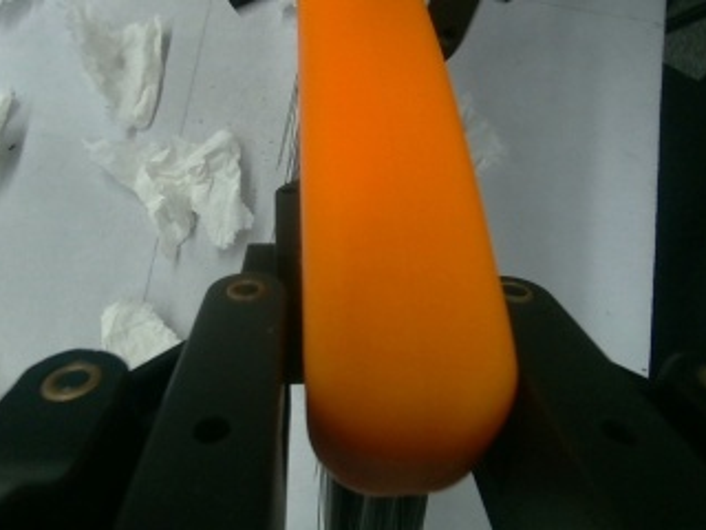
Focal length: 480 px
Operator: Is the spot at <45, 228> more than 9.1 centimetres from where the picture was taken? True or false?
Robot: True.
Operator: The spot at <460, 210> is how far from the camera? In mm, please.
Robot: 78 millimetres.
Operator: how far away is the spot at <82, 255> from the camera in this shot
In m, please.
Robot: 0.182 metres.
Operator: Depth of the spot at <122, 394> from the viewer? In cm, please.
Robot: 6.1 centimetres.
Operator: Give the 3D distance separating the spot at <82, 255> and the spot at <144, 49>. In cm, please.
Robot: 9.0 centimetres.
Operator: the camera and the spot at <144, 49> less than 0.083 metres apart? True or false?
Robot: False.
